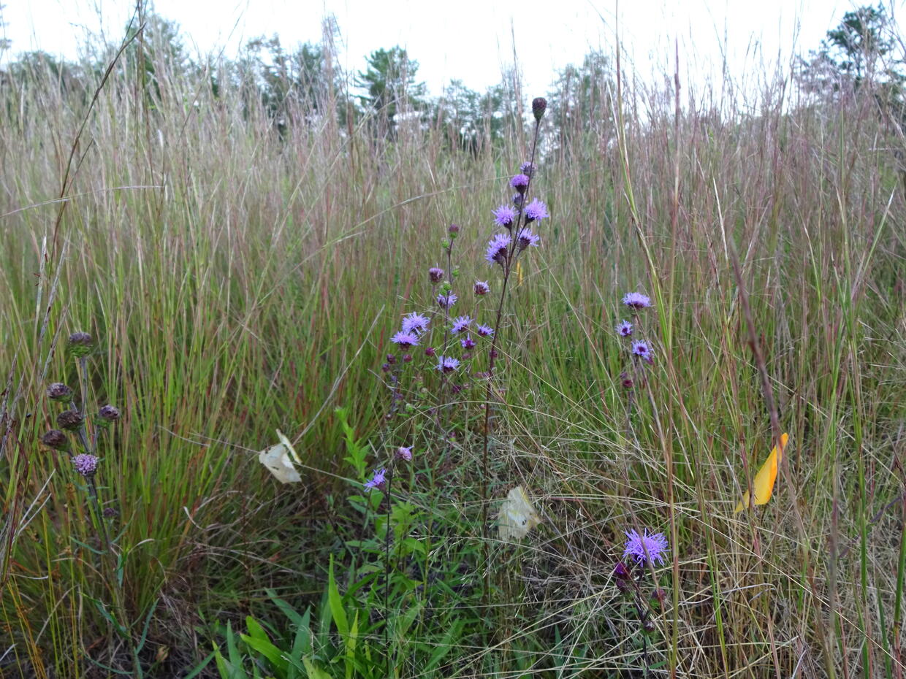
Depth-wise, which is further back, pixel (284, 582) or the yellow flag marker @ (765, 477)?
Pixel (284, 582) is the farther one.

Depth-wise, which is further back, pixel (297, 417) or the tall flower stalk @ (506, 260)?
Pixel (297, 417) is the farther one.

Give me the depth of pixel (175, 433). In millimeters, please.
I'd estimate 1017 millimeters.

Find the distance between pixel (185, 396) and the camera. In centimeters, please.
It's 104.3 centimeters away.

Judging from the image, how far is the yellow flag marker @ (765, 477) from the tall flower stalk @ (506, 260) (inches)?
My estimate is 14.0 inches.

